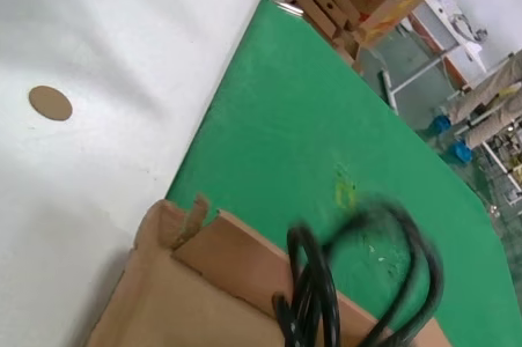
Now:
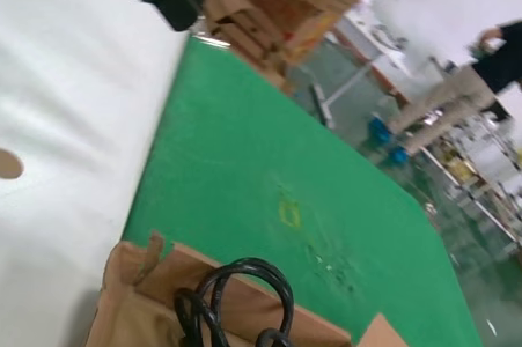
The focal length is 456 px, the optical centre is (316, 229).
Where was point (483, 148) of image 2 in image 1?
out of view
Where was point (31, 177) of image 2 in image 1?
[78, 122]
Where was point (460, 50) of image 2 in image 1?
out of view
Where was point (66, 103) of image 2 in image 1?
[126, 49]
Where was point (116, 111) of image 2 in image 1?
[177, 65]
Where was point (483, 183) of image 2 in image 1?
out of view
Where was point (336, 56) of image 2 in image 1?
[409, 44]
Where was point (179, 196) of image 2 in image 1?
[232, 162]
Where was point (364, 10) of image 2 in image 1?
out of view
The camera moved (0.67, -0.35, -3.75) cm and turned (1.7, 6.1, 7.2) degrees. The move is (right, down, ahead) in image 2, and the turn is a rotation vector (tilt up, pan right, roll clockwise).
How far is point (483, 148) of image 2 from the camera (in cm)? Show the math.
In image 1: out of view, so can't triangulate
Estimated depth ~ 472.2 cm
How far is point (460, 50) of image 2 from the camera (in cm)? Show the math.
In image 1: out of view, so can't triangulate
Estimated depth ~ 485.4 cm
